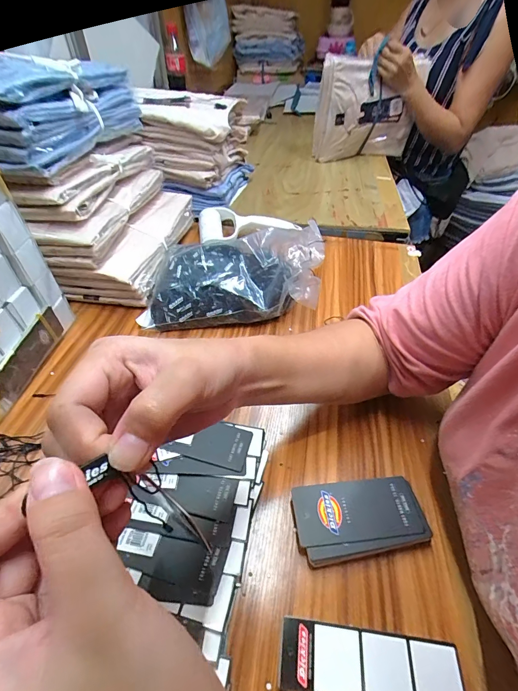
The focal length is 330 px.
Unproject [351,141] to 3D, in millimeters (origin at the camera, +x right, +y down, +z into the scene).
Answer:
(247, -545, 889)

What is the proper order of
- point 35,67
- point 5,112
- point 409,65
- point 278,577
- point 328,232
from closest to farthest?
point 278,577
point 5,112
point 35,67
point 328,232
point 409,65

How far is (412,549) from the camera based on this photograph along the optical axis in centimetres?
28.7

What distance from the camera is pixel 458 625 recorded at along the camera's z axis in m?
0.254

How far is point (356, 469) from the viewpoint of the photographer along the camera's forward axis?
1.109ft

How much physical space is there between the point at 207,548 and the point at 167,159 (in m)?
0.632

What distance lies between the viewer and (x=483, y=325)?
9.64 inches

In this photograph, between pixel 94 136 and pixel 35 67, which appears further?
pixel 94 136

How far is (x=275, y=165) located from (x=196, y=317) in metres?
0.662

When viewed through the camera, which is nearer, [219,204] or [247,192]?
[219,204]

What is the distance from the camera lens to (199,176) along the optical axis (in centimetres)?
62.6

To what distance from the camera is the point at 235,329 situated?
480 millimetres

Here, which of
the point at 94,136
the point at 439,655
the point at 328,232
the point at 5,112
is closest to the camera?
the point at 439,655

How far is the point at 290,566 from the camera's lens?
11.05 inches

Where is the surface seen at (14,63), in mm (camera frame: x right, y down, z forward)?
(-319, -368, 434)

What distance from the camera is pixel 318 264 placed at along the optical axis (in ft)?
1.566

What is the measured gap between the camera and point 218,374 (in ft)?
0.554

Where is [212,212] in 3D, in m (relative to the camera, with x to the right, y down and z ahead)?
(-0.091, -0.259, 0.647)

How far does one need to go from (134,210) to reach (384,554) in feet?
1.822

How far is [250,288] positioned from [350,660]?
37.7 cm

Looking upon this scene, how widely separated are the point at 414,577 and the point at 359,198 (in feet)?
2.340

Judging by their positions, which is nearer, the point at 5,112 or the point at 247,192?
the point at 5,112

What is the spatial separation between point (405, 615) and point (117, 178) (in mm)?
629
